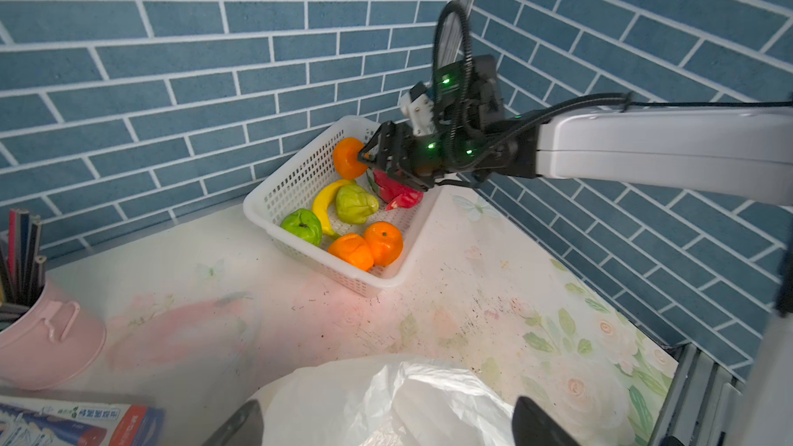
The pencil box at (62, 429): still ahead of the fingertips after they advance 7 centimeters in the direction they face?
Yes.
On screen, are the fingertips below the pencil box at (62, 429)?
No.
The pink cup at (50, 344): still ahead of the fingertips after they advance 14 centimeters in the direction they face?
Yes.
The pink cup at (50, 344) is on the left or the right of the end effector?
left
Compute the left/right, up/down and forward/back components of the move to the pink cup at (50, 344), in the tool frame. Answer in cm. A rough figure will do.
Measured from the fingertips in the gripper's own frame, the pink cup at (50, 344) lies 36 centimeters to the left, 15 centimeters down and 17 centimeters forward.
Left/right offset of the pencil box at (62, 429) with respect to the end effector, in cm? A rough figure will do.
35 centimeters to the left to line up with the pencil box at (62, 429).
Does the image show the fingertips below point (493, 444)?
No.
